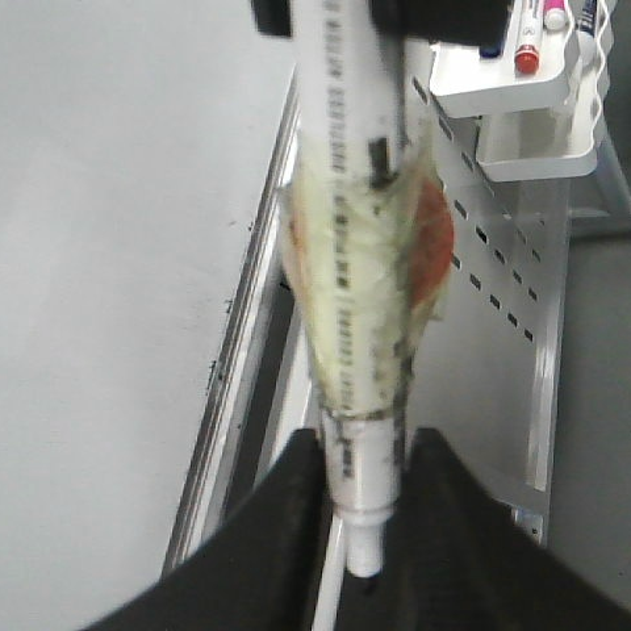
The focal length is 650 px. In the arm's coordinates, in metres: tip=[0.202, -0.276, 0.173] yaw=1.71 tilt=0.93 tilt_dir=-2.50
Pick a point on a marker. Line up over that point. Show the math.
Marker: at (527, 55)
Going straight down, the gripper lands at: (364, 473)
Error right in the picture ≈ -0.015 m (as if seen from straight overhead; perspective puts the point's pixel right of the landing spot)
Error up in the picture ≈ 0.284 m
Picture right, in the arm's axes = (cos(yaw), sin(yaw)) = (cos(1.71), sin(1.71)) = (-0.139, 0.990)
Picture up, in the arm's axes = (-sin(yaw), cos(yaw)) = (-0.990, -0.139)
Move = error right × picture right + error up × picture up = -0.015 × (-0.139, 0.990) + 0.284 × (-0.990, -0.139) = (-0.279, -0.054) m
Goal = tip + move = (0.202, -0.276) + (-0.279, -0.054) = (-0.077, -0.330) m
Length of the move = √((-0.279)² + (-0.054)²) = 0.284 m
Lined up before moving (within 0.02 m)? 0.284 ≥ 0.02, so no
